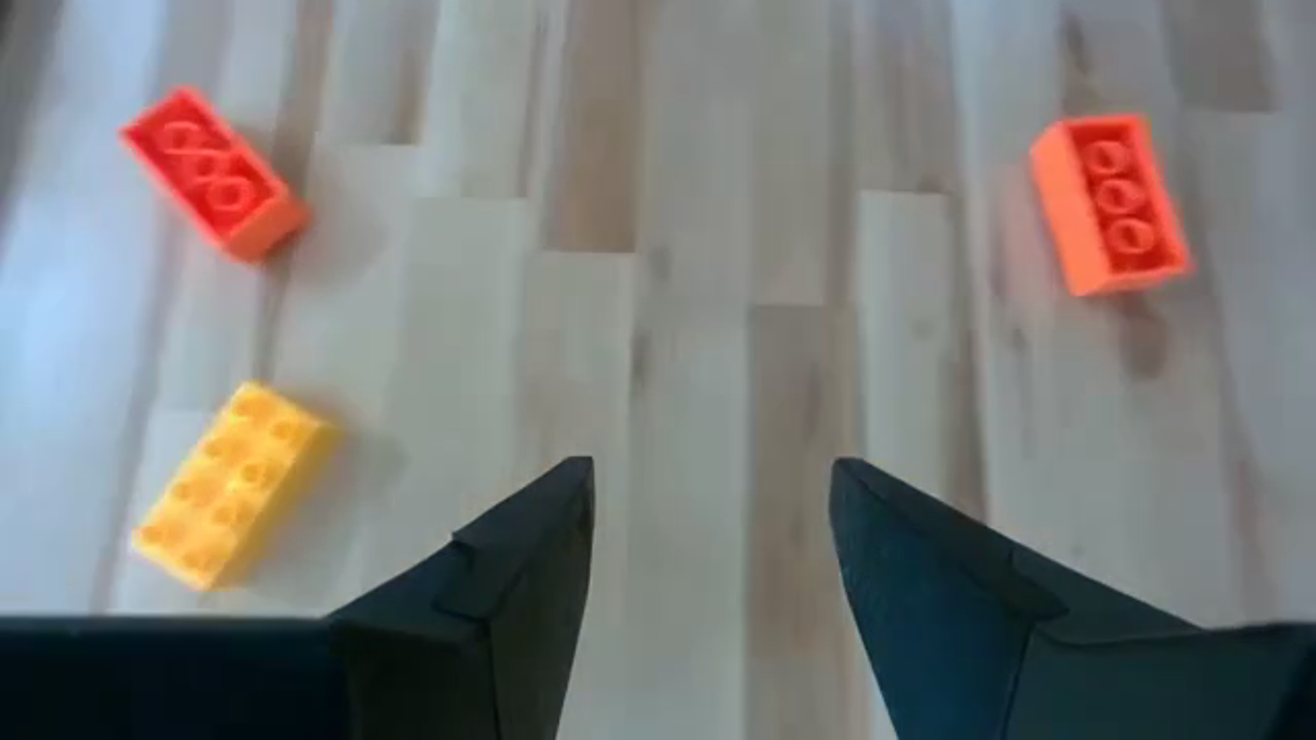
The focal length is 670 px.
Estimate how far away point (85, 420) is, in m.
0.25
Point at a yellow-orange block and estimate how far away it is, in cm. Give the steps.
Position in the image: (249, 469)
Edge pixels: (174, 574), (295, 405)
Size in pixels = √((295 - 174)² + (574 - 405)²) = 208 px
True size ≈ 6.5 cm
Depth = focal length × true size / size in pixels = 670 × 6.5 / 208 = 20.9 cm
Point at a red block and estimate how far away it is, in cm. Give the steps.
Position in the image: (216, 177)
Edge pixels: (152, 110), (276, 241)
Size in pixels = √((276 - 152)² + (241 - 110)²) = 180 px
True size ≈ 6.7 cm
Depth = focal length × true size / size in pixels = 670 × 6.7 / 180 = 24.9 cm
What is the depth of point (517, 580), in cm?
6.5
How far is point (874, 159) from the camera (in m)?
0.27
